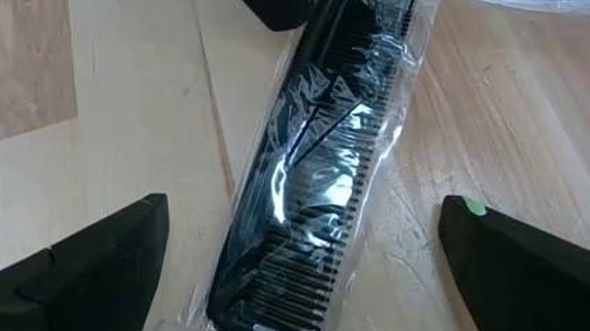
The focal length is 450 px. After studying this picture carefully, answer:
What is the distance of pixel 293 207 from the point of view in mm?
118

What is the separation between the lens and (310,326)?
0.110 m

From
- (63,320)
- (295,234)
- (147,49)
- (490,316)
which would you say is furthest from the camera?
(147,49)

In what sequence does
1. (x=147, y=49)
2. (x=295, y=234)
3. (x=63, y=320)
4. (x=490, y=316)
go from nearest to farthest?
(x=63, y=320), (x=490, y=316), (x=295, y=234), (x=147, y=49)

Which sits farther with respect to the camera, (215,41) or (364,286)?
(215,41)

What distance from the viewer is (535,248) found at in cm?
8.0

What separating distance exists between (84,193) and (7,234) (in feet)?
0.083

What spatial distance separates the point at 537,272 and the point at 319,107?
0.067 meters

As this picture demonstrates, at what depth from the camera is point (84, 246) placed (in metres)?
0.074

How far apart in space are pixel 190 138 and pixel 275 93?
0.028 m

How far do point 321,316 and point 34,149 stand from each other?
0.321ft

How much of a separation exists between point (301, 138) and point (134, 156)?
4.9 cm

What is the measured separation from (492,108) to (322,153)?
47 millimetres

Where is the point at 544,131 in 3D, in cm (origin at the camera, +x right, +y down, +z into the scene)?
(6.4, -0.9, 11.9)

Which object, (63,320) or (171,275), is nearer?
(63,320)

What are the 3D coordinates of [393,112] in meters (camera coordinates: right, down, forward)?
(0.027, -0.015, 0.124)

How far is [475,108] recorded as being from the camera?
122mm

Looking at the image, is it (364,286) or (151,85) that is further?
(151,85)

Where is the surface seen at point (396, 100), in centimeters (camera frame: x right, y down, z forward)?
(2.8, -1.8, 12.5)

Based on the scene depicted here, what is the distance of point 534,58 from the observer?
4.91 inches

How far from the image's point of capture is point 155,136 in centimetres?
12.9

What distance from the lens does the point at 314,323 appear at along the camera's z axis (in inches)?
4.34

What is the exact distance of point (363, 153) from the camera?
12.1 cm
